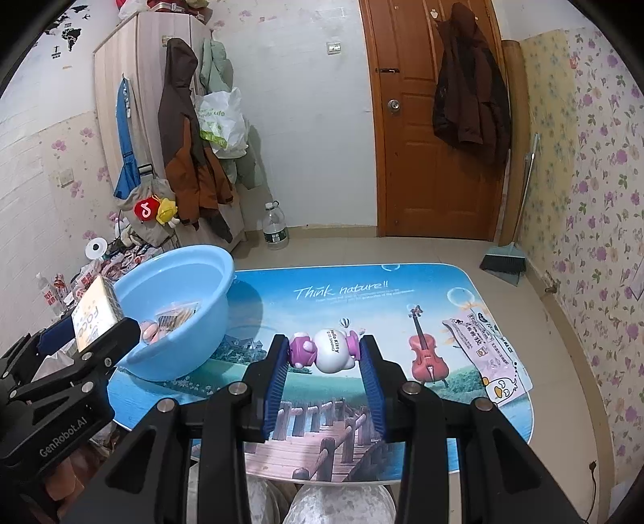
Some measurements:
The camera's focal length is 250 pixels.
How far away does the table @ (362, 294) sit from the point where this was shot? Use a full sentence.
Measured from the camera, the table @ (362, 294) is 391 mm away.

What distance separates the point at (329, 271) from the camera? Use a full sentence.
Looking through the camera, the point at (329, 271) is about 455 mm away.

is the point at (463, 142) further away than 610 mm from cam
Write 1 for yes and 0 for no.
1

The point at (329, 271) is how far from the table @ (362, 294)? Use a full sentence.
Measured point to point, the table @ (362, 294) and the point at (329, 271) are 91 mm apart.

Estimate the distance from the camera to the cat figurine @ (326, 350). Use a full sentence.
The distance between the camera and the cat figurine @ (326, 350) comes out to 114 mm.

Which of these two is further from the camera: the point at (369, 277), the point at (322, 194)? Use a full sentence.
Depth comparison of the point at (369, 277) and the point at (322, 194): the farther is the point at (322, 194).

Depth reading at the point at (297, 377)? Use a full sentence.
The distance between the camera and the point at (297, 377) comes out to 273 mm.

How much extra distance from the camera does the point at (427, 300) have compared with the point at (396, 479)? Use a full sentence.
The point at (427, 300) sits deeper in the scene than the point at (396, 479), by 200 mm.

